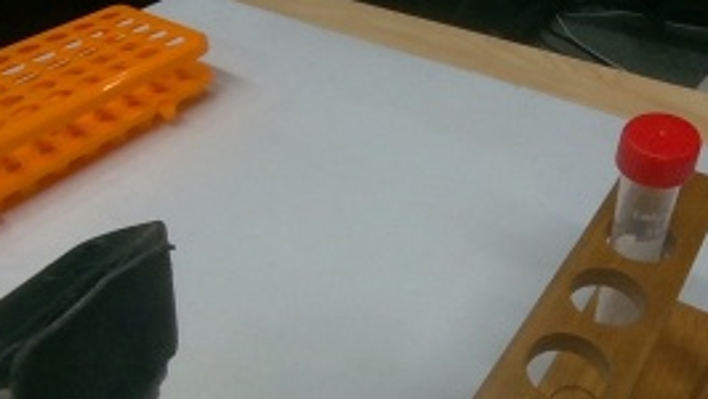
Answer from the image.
Is the wooden rack at <576, 384> nearer the camera than the point at <416, 158>, or is it the reverse?
[1] the point at <416, 158> [2] the wooden rack at <576, 384>
=> [2] the wooden rack at <576, 384>
Along the camera's optical axis, how much farther is the point at <62, 126> than the point at <690, 301>?
[1] 116mm [2] 78mm [3] 52mm
=> [1] 116mm
Tell me the distance from the viewpoint to the point at <690, 14>.
[1] 5876mm [2] 10607mm [3] 3255mm [4] 1803mm
=> [4] 1803mm
Please tell me the depth of the point at <512, 70> as seen from the camera.
[1] 2311mm [2] 1055mm [3] 481mm
=> [3] 481mm
Say how far the wooden rack at <576, 384> is from the point at <690, 301>.
[1] 168mm [2] 86mm [3] 22mm [4] 44mm
=> [2] 86mm
Report the depth value at the point at <653, 331>.
[1] 277mm [2] 158mm
=> [2] 158mm
Distance from camera to the point at <443, 174>: does it exceed 500mm?
[1] No [2] Yes
=> [1] No
